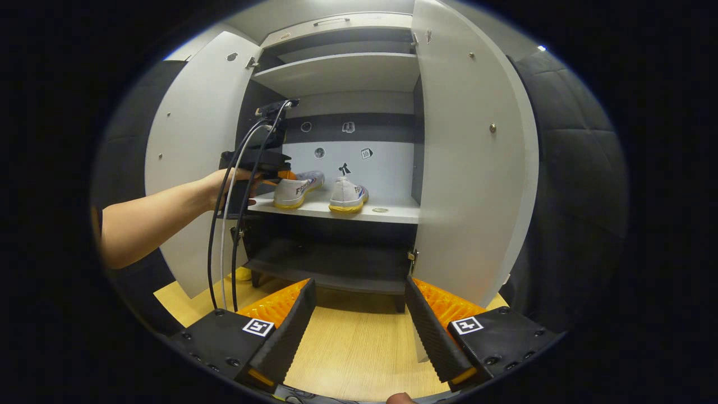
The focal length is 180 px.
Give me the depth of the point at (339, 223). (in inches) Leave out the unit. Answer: 26.0
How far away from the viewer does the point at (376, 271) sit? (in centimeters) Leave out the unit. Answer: 49.2
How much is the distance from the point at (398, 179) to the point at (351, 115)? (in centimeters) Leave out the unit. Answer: 28.6
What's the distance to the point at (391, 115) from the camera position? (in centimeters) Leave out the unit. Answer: 50.0
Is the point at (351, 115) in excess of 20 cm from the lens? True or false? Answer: True
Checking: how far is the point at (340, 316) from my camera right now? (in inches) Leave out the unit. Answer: 15.2
